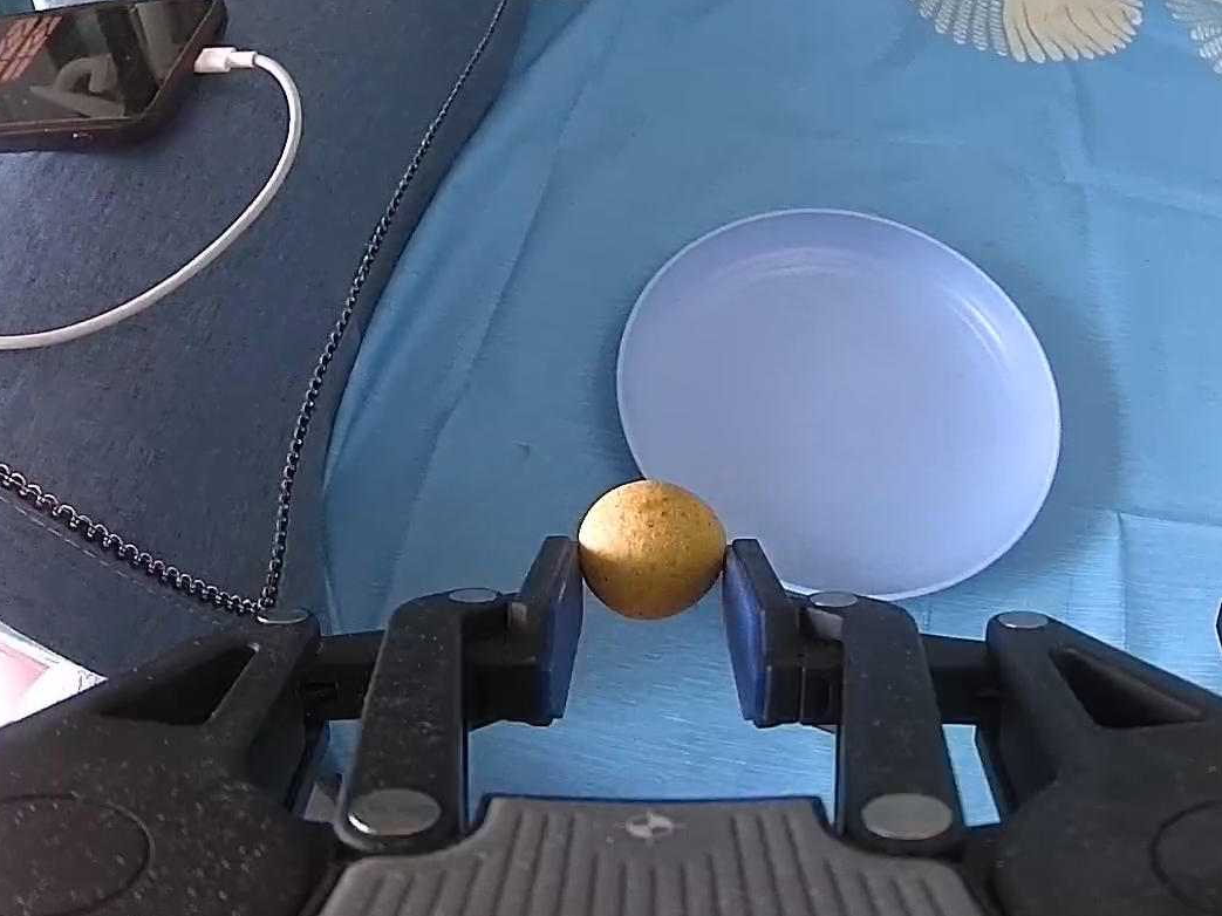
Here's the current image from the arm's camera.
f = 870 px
1. If I want to set a napkin beside the small yellow fruit at (652, 546) on the side facing the phone, which side of the small yellow fruit at (652, 546) is that in the image, left or right? Format: JSON
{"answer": "left"}
2. If a line-scan sensor read this frame column by column starting from the left edge, which would it capture first, the small yellow fruit at (652, 546) or the phone? Format: JSON
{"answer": "the phone"}
3. Would the phone need a longer hook than the small yellow fruit at (652, 546) to pull it in to the camera? Format: JSON
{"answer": "yes"}
4. Stitching this image onto the right end of a panorama, would the blue cloth at (1165, 234) sit nearer the stitch line than the far edge? Format: JSON
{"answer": "no"}
